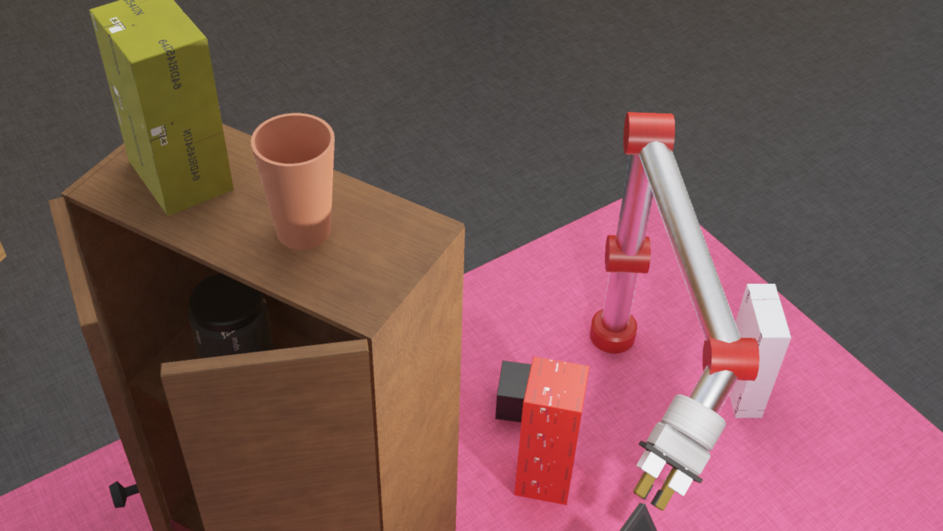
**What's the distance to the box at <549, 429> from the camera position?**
Around 1.34 metres

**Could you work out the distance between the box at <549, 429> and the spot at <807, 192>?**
Around 1.71 metres

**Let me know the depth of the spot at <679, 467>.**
Around 1.29 metres

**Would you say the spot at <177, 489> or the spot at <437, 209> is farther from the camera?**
The spot at <437, 209>

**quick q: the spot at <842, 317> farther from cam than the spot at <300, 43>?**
No

